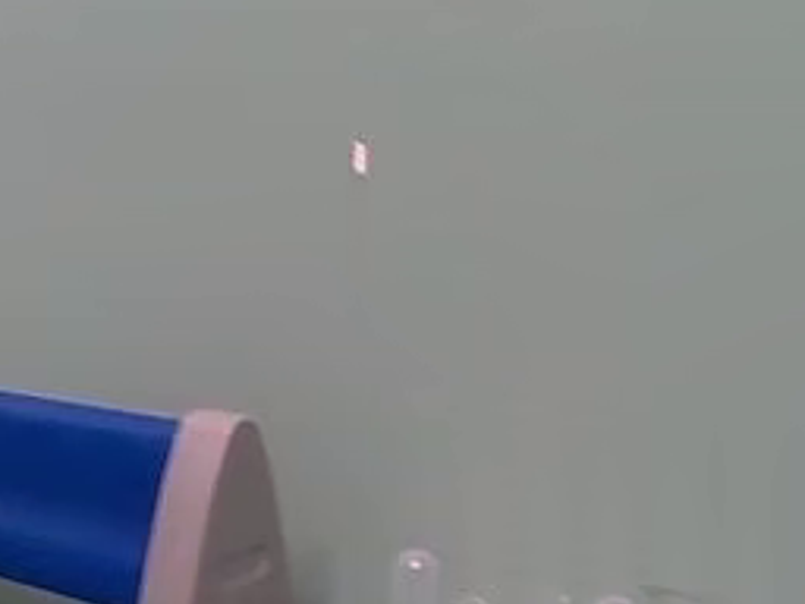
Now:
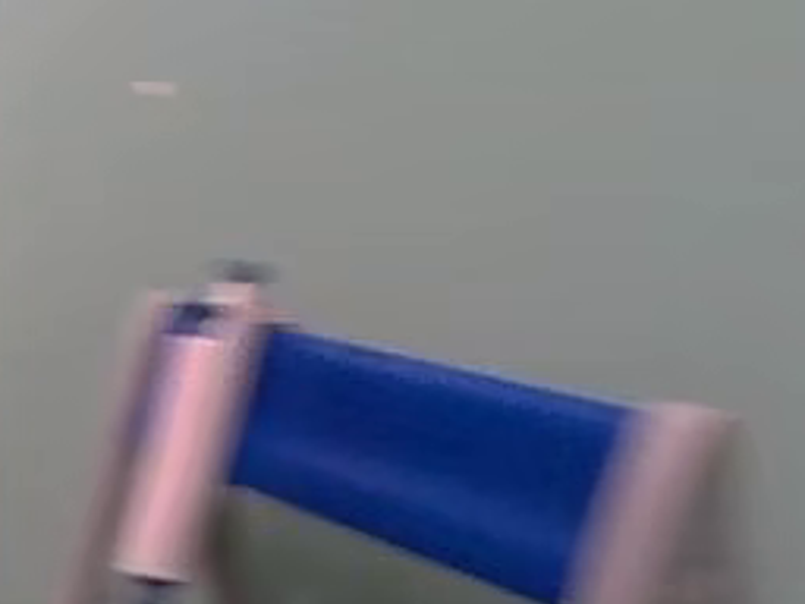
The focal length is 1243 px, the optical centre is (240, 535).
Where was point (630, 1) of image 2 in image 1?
[155, 45]
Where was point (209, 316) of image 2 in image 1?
out of view
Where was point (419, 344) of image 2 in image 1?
[8, 374]
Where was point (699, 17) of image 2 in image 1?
[214, 59]
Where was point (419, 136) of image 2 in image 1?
out of view
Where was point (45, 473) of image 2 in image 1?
out of view
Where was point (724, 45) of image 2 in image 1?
[237, 85]
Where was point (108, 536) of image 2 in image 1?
out of view
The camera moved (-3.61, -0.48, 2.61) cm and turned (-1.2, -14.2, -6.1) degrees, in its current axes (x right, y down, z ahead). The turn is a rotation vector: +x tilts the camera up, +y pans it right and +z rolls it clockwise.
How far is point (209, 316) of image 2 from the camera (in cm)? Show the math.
Match in image 1: out of view, so can't triangulate
Depth by eye: about 51.0 cm
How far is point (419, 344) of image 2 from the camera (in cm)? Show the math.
Match in image 1: (8, 374)
Lens distortion: small
Corrected for the turn = (8, 374) rotated by (1.2, 14.2, 6.1) degrees = (338, 343)
Disparity in x = 338 - 419 = -81 px
Pixels from centre = 338 - 240 = 98 px
Depth = (focal length * move right - pixels from centre * move ahead) / disparity = (1243 * (-3.61) - 98 * 2.61) / (-81) = (-4487.23 - 255.78) / (-81) = -4743.01 / (-81) = 58.6 cm
